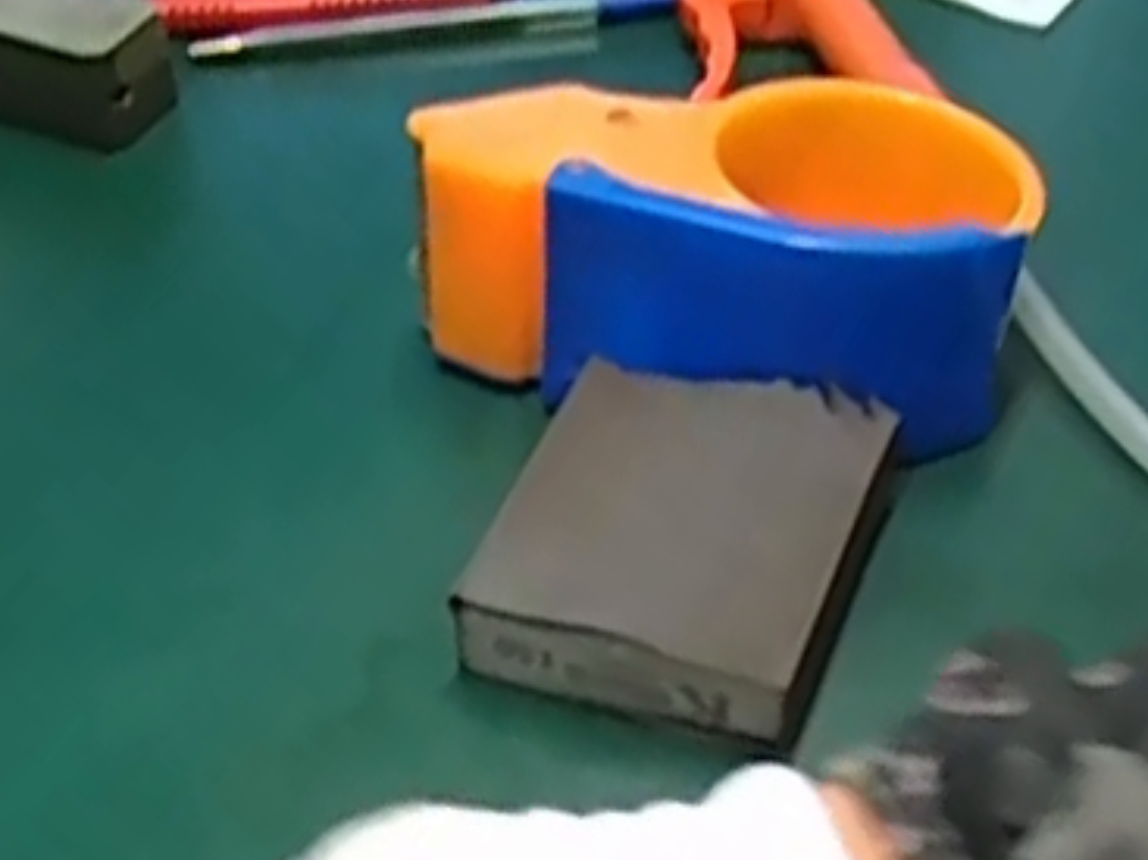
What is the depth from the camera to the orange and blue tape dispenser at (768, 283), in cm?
42.1
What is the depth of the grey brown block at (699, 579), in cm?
37.9
